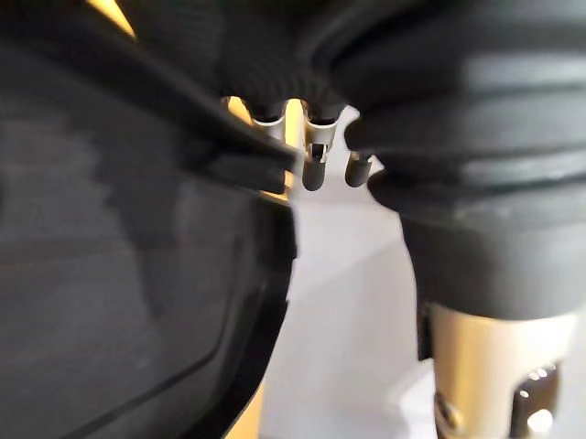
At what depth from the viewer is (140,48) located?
74 millimetres

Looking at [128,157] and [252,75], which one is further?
[128,157]

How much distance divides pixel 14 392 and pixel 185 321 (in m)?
0.07

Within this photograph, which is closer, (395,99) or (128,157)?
(395,99)

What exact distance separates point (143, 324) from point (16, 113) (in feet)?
0.28

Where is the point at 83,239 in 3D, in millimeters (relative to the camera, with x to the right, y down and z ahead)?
(-80, 4, 103)

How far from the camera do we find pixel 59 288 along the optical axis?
3.75 inches

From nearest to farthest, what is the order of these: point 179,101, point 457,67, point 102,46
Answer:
point 457,67
point 102,46
point 179,101

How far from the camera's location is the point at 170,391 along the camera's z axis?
141mm

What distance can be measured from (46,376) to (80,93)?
3.80 inches

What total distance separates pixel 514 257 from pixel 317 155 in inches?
4.02

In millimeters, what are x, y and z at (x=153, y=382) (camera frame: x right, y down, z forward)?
(-69, 73, 130)

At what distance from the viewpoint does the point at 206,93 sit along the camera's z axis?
0.308 feet

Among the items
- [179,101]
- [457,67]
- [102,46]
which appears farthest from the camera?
[179,101]

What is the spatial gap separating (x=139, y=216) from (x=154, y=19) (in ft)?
0.27

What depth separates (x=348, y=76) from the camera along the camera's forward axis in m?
0.06

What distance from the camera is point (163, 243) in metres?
0.13

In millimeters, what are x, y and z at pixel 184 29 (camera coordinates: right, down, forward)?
(-26, -44, 63)

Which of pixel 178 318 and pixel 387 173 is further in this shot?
pixel 178 318

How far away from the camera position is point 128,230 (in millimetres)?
118

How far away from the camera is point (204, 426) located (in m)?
0.16

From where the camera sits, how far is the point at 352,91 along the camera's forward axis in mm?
64

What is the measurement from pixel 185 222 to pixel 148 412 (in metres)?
0.09
